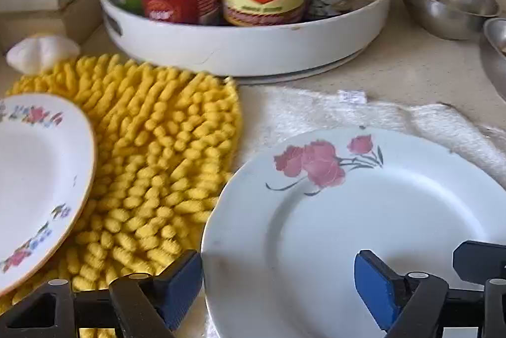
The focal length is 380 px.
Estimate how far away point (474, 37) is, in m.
0.344
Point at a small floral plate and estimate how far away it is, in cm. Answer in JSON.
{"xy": [0, 193], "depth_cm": 20.3}
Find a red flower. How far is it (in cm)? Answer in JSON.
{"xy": [323, 164], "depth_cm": 18.5}
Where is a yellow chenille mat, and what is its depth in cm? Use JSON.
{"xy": [155, 164], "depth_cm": 22.4}
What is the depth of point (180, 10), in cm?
24.3
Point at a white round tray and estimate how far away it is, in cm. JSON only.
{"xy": [254, 44], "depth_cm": 25.6}
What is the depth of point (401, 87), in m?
0.309
